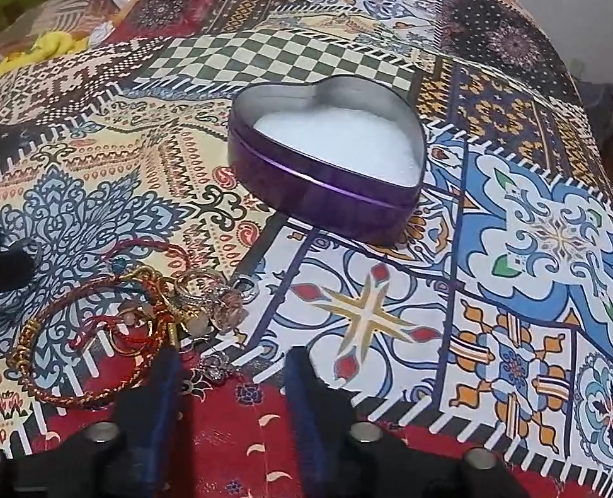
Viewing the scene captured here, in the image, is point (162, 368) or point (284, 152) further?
point (284, 152)

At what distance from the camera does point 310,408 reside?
0.090 meters

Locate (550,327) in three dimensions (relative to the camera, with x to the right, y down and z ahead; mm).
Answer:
(114, 33, 151)

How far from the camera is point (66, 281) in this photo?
0.472 feet

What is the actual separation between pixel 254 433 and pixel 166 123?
7.32 inches

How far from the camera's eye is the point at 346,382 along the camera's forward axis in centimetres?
12.4

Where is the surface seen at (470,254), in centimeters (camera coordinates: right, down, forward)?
(8.3, 0.2, 18.4)

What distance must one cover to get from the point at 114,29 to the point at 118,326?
26.31 inches

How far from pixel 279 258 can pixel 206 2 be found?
21.61 inches

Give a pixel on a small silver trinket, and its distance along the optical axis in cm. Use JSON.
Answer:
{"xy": [216, 365], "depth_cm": 12.6}

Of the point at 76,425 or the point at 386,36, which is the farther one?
the point at 386,36

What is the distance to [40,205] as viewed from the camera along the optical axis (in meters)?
0.177

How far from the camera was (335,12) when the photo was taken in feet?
1.568

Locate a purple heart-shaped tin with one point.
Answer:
(328, 161)

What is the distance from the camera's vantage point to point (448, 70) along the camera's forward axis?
29.9cm

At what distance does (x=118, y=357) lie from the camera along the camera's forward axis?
12.6cm

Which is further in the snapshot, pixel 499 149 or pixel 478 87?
pixel 478 87

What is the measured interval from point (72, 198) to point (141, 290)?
88mm

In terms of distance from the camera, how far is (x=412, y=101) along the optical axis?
264 millimetres
